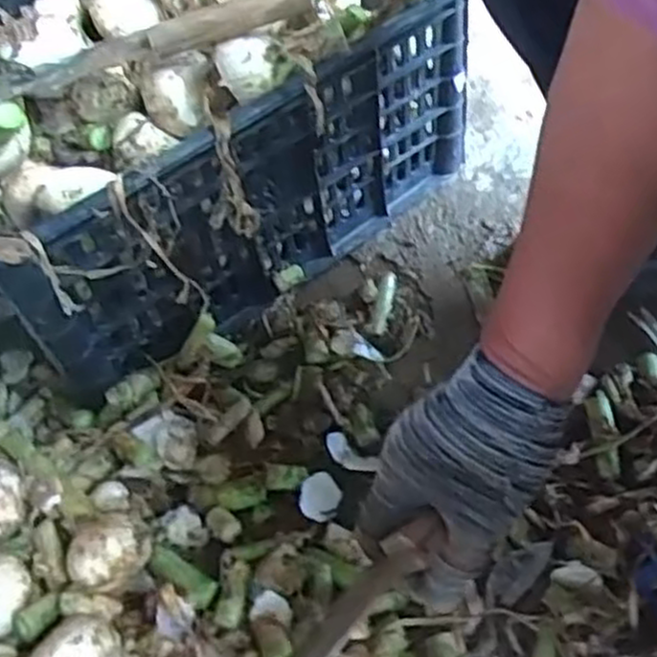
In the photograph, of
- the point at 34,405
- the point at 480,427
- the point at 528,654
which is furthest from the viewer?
the point at 34,405

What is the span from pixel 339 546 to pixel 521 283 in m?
0.286

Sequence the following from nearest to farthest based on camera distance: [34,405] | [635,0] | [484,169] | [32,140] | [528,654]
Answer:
[635,0]
[528,654]
[32,140]
[34,405]
[484,169]

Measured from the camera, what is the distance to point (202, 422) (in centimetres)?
65.3

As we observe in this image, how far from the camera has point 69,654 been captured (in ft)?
1.689

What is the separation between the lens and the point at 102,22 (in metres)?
0.605

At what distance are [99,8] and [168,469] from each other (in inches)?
14.50

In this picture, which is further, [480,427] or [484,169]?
[484,169]

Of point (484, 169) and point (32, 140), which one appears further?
point (484, 169)

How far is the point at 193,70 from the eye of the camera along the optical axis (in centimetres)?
57.0

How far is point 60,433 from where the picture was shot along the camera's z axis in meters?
0.645

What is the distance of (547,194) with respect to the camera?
360 millimetres

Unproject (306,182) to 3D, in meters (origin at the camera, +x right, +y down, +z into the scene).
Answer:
(-0.018, -0.128, 0.663)

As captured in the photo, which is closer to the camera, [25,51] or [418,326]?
[25,51]

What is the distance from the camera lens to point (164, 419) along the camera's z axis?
65.5cm

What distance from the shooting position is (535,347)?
37.1cm

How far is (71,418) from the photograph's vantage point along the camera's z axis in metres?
0.657

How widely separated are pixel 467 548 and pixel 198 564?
0.275 metres

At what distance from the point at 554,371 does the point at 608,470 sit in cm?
24.6

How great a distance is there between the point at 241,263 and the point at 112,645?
0.991 feet

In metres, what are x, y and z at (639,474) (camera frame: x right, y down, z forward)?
(0.234, 0.108, 0.574)

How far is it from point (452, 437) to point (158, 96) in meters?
0.340

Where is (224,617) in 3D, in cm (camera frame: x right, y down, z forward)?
(-6.8, 19.4, 56.0)
